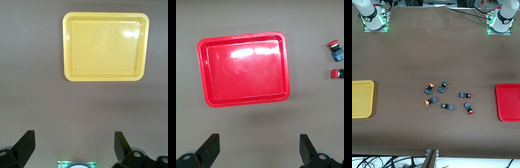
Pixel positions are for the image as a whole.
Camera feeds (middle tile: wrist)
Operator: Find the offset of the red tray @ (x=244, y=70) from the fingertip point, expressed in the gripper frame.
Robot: Left: 3.3 in, up: 3.5 in and forward: 15.1 in.
